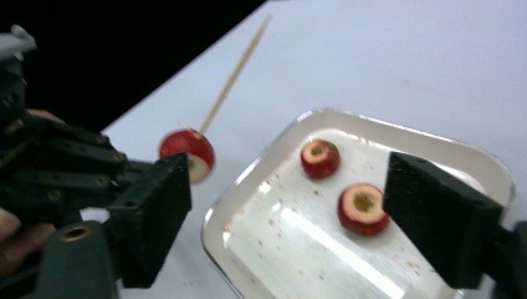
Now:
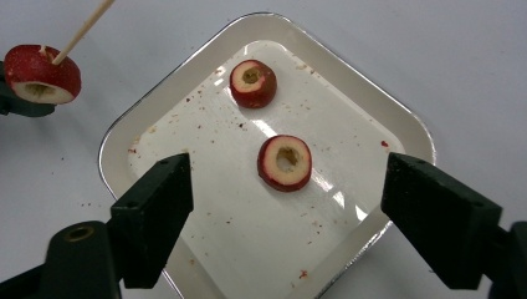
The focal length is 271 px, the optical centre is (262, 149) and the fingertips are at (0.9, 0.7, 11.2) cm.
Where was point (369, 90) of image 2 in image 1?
[421, 139]
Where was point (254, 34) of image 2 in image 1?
[312, 126]
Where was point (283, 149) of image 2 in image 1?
[358, 196]
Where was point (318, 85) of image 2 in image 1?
[376, 149]
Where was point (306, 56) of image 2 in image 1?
[358, 131]
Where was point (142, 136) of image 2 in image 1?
[233, 217]
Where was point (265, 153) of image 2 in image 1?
[342, 200]
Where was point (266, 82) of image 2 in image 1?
[331, 152]
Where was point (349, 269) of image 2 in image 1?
out of view
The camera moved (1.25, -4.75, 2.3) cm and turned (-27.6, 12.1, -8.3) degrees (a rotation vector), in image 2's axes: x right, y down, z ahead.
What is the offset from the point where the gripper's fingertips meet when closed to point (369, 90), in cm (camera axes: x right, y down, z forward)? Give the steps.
Match in image 1: (421, 139)
Lens distortion: small
Without the rotation = (421, 139) rotated by (27.6, -12.1, 8.3) degrees = (374, 24)
Shift in y = 24 - 90 = -66 px
Pixels from centre = 24 - 149 = -125 px
Depth = (focal length * move down - pixels from centre * move ahead) / shift = (271 * (-4.75) - (-125) * 2.3) / (-66) = (-1287.25 - (-287.5)) / (-66) = -999.75 / (-66) = 15.1 cm
Right of the camera = (x - centre x) * depth / focal length = (369 - 262) * 15.1 / 271 = 6.0 cm
Down from the camera = (y - centre y) * depth / focal length = (90 - 149) * 15.1 / 271 = -3.3 cm
Offset = (right, down, depth) - fingertips = (6.0, -3.3, 15.1) - (0.9, 0.7, 11.2) = (5.1, -4.0, 3.9) cm
Would closing now pinch that exact spot? no
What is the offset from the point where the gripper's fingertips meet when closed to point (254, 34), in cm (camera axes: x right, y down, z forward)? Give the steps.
Match in image 1: (312, 126)
Lens distortion: small
Without the rotation = (312, 126) rotated by (27.6, -12.1, 8.3) degrees = (271, -16)
Shift in y = -16 - 34 = -50 px
Pixels from centre = -16 - 149 = -165 px
Depth = (focal length * move down - pixels from centre * move ahead) / shift = (271 * (-4.75) - (-165) * 2.3) / (-50) = (-1287.25 - (-379.5)) / (-50) = -907.75 / (-50) = 18.2 cm
Right of the camera = (x - centre x) * depth / focal length = (254 - 262) * 18.2 / 271 = -0.5 cm
Down from the camera = (y - centre y) * depth / focal length = (34 - 149) * 18.2 / 271 = -7.7 cm
Offset = (right, down, depth) - fingertips = (-0.5, -7.7, 18.2) - (0.9, 0.7, 11.2) = (-1.4, -8.4, 7.0) cm
Would closing now pinch that exact spot? no
